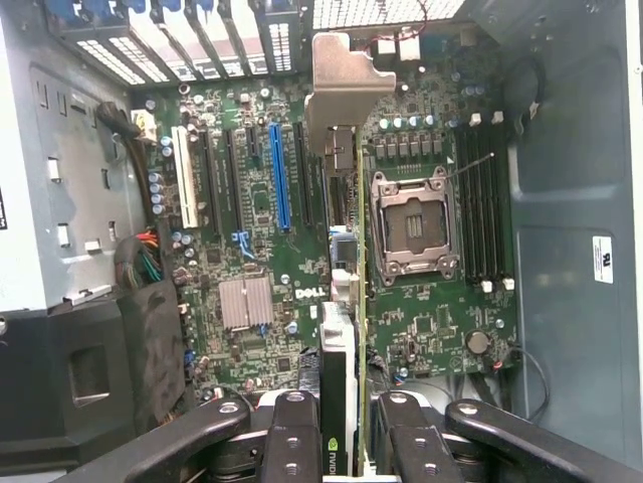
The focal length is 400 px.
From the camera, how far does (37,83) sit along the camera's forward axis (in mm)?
221

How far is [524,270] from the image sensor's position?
0.351 meters

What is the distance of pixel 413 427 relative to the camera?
0.092 metres

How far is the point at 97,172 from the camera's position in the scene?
279mm

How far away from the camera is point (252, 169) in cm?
34.9

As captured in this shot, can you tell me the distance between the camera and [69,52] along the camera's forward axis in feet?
0.838

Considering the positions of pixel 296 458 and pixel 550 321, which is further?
pixel 550 321

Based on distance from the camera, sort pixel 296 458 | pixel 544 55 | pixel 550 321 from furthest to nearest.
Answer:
pixel 550 321 → pixel 544 55 → pixel 296 458

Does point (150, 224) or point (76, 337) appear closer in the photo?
point (76, 337)

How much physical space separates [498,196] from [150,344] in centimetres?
31.4

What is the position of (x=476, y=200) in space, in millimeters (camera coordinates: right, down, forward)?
(142, -41, 358)

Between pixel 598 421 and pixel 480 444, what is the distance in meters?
0.248

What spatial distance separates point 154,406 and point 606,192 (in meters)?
0.329

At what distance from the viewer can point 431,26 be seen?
32.0 cm

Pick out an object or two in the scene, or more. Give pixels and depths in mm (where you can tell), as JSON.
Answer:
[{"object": "gpu", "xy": [343, 342]}, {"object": "green motherboard", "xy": [250, 231], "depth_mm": 353}]

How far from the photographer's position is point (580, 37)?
0.252 m

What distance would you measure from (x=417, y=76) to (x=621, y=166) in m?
0.182

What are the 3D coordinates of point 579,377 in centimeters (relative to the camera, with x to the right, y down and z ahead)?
(19.2, 9.7, 29.0)
